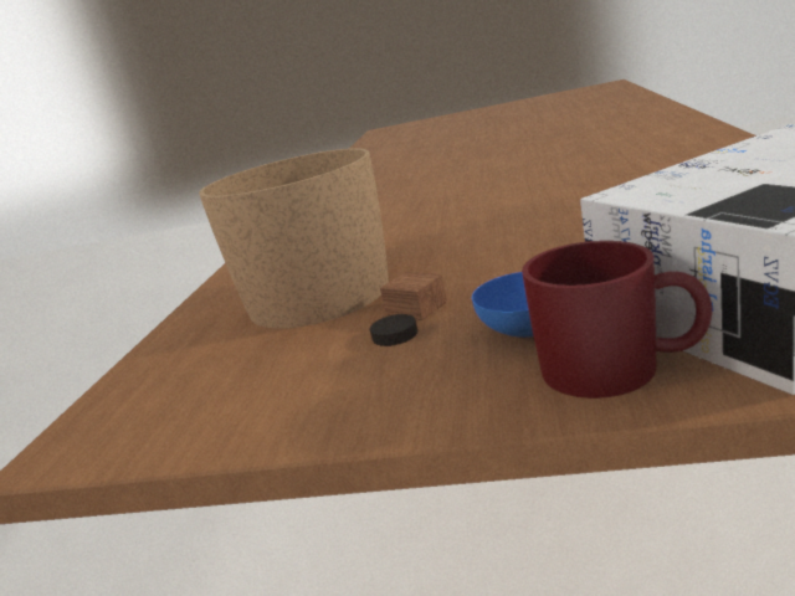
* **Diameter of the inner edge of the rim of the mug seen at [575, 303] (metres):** 0.078
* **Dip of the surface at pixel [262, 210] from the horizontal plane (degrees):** 89
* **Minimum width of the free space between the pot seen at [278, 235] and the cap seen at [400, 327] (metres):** 0.066
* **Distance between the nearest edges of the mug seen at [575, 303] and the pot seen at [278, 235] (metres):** 0.228
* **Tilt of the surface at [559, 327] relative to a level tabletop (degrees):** 88
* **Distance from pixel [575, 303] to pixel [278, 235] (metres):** 0.316
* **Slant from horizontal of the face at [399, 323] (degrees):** 0
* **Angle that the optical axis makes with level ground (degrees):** 21
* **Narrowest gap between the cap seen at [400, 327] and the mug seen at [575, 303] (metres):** 0.133
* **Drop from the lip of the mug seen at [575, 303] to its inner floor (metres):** 0.079
